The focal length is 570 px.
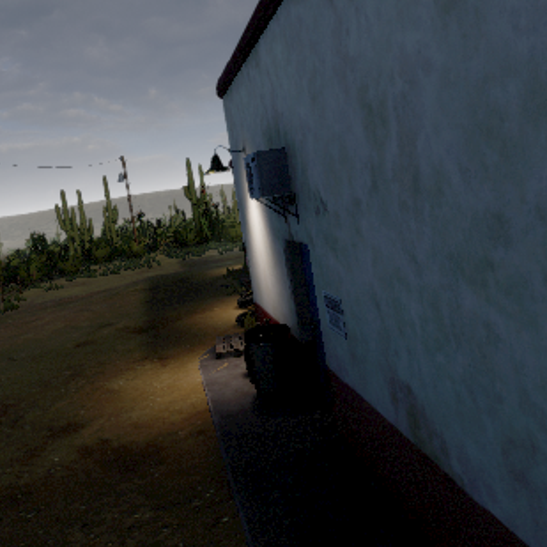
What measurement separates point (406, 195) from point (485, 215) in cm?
89

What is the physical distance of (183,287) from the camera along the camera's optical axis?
20.5m

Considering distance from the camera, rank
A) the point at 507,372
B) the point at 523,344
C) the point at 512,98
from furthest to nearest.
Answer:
1. the point at 507,372
2. the point at 523,344
3. the point at 512,98

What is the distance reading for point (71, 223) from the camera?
54557mm

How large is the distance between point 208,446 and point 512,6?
5889mm

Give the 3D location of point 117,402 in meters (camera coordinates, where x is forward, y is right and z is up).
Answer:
(9.05, -2.46, -1.96)

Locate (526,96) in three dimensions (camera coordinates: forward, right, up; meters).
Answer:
(2.45, 1.10, 0.78)

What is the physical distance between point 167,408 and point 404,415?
15.3 ft

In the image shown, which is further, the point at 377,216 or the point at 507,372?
the point at 377,216

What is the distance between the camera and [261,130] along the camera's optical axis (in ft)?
25.6

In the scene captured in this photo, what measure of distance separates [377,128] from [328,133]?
111 cm

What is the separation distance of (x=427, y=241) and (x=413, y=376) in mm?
1157

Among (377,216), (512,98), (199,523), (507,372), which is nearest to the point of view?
(512,98)

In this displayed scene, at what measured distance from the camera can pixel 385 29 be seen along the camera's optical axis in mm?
3580

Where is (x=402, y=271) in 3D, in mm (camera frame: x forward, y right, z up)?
(4111, 908, 40)

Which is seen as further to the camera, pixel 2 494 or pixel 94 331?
pixel 94 331

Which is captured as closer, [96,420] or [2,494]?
[2,494]

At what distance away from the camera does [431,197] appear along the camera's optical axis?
11.4ft

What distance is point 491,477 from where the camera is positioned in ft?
11.5

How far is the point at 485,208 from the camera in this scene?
2945 mm

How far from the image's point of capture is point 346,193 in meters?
4.93

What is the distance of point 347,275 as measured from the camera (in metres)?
5.33

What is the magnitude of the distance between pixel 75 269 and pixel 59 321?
63.8ft
